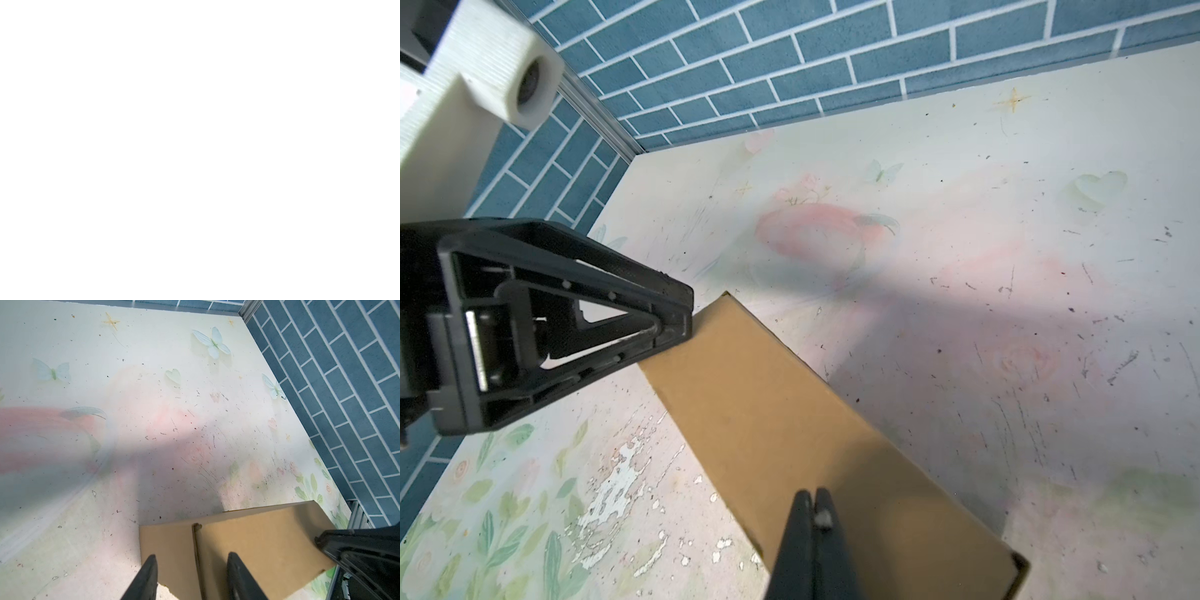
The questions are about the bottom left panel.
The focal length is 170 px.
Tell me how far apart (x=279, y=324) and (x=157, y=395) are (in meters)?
0.520

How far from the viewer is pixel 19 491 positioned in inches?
6.63

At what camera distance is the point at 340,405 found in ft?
1.795

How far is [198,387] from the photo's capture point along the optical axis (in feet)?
1.205

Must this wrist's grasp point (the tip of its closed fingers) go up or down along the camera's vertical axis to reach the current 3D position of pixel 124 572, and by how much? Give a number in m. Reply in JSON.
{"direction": "down", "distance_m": 0.083}

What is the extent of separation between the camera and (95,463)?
21.6cm

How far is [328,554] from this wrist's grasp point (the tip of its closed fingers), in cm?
13.7

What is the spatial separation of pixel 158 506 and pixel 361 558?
21.7 cm

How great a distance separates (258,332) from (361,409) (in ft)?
1.300

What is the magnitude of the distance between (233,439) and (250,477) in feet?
0.280

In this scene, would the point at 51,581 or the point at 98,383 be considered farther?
the point at 98,383

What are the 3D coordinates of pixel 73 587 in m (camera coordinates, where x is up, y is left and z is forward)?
(-0.138, 0.136, 0.165)

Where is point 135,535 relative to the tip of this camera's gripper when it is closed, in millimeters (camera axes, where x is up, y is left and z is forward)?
(-49, 81, 120)

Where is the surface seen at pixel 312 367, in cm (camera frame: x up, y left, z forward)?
(24.0, -35.1, 56.4)

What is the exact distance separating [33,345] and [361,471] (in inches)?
33.20

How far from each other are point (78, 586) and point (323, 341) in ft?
2.440

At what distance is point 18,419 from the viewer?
0.619 ft

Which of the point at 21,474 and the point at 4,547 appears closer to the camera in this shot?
the point at 4,547

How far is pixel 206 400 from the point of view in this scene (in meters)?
0.367

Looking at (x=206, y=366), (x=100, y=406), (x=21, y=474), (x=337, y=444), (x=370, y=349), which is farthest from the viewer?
(x=337, y=444)

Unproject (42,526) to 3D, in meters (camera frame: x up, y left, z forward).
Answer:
(-0.077, 0.170, 0.169)

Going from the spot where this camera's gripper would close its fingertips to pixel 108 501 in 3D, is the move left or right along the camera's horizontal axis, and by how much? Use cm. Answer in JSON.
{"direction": "left", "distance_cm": 11.5}

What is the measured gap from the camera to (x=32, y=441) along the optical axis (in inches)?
7.44

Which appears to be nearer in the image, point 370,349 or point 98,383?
point 98,383

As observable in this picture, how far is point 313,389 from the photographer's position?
580 mm

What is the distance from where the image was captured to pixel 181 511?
25.6 centimetres

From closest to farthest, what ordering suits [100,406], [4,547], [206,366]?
1. [4,547]
2. [100,406]
3. [206,366]
